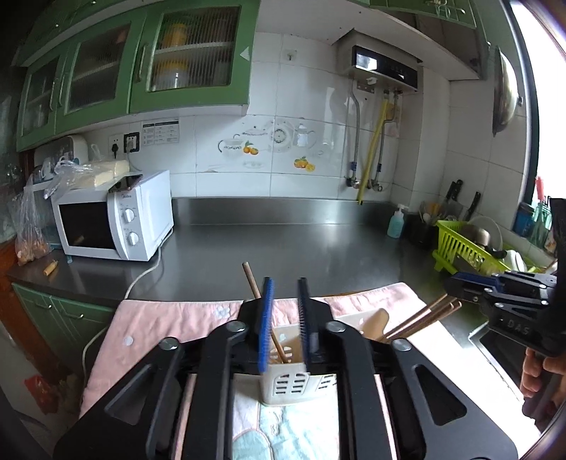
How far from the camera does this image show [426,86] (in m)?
0.720

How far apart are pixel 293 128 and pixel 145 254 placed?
29.93 inches

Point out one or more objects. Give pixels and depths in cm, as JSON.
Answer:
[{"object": "slotted white plastic utensil caddy", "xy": [288, 384], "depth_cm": 23.3}, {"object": "pink towel", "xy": [169, 318], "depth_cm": 40.5}]

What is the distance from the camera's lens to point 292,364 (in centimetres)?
21.0

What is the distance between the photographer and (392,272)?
677mm

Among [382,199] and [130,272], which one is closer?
[130,272]

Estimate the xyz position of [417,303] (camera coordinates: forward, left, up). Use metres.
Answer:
(0.501, -0.367, -0.206)

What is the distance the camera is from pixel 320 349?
0.070 meters

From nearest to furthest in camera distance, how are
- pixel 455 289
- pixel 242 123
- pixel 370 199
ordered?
pixel 455 289 < pixel 242 123 < pixel 370 199

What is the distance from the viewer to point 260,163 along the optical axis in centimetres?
91.1

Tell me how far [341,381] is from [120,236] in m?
0.705

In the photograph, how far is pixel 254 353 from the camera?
0.069 m

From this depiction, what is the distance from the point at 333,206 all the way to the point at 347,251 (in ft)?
0.986

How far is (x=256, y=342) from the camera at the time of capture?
74 millimetres

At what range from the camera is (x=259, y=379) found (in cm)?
30.8

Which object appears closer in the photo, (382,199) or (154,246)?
(154,246)

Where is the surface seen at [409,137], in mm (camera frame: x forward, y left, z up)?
(890, -619, 456)

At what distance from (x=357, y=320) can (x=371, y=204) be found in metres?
0.893
